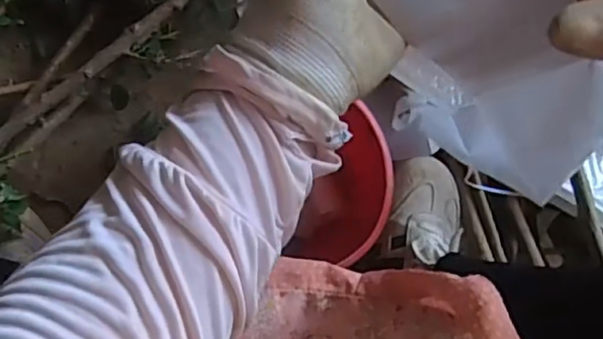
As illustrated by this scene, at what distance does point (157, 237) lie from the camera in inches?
9.76

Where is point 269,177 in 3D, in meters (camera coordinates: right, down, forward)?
(-0.015, 0.003, 0.273)

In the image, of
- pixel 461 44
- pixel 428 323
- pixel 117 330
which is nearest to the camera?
pixel 117 330

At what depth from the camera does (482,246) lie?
0.676 meters

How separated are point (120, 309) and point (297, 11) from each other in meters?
0.145

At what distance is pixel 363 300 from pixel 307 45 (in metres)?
0.237

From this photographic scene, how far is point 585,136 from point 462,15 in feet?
0.481

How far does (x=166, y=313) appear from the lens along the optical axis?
245mm

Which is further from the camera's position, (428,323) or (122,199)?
(428,323)

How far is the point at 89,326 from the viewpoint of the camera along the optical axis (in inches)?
9.14

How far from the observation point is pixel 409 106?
25.31 inches

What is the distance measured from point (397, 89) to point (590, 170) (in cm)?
22.3

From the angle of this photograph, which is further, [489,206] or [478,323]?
[489,206]

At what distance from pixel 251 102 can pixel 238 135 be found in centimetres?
1.7

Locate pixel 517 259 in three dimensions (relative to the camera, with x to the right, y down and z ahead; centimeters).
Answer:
(22.9, 9.6, 69.9)

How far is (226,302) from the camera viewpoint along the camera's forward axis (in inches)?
10.47

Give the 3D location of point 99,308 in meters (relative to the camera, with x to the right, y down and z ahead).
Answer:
(-0.079, 0.054, 0.235)

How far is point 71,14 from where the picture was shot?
600 mm

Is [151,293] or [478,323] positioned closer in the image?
[151,293]

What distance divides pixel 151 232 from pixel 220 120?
58 mm

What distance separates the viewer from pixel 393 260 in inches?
25.02

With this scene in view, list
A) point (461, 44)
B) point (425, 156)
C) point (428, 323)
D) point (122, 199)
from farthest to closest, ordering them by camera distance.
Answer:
point (425, 156)
point (428, 323)
point (461, 44)
point (122, 199)

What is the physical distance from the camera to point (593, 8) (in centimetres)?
26.7
